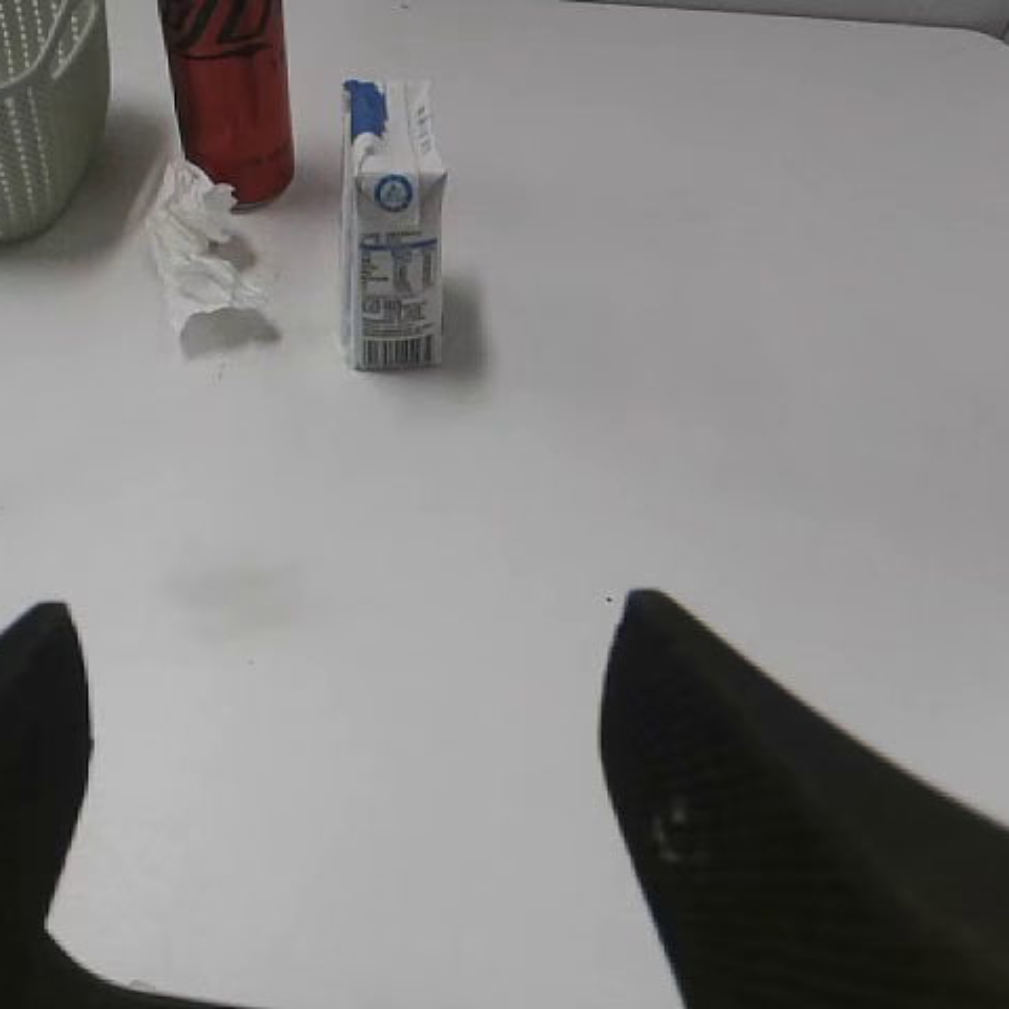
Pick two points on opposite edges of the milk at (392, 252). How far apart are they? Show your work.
Real span ~ 11.9 cm
Edge pixels: (390, 371), (396, 83)
Span in pixels = sqrt((396 - 390)**2 + (371 - 83)**2) = 288 px
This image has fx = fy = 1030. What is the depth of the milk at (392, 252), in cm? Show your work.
Distance from the camera = focal length * real span / span in pixels = 1030 * 11.9 / 288 = 42.6 cm
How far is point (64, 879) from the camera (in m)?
0.328
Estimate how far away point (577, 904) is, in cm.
32.1
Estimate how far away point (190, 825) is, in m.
0.338
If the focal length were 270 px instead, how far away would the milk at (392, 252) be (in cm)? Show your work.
Distance from the camera = focal length * real span / span in pixels = 270 * 11.9 / 288 = 11.2 cm
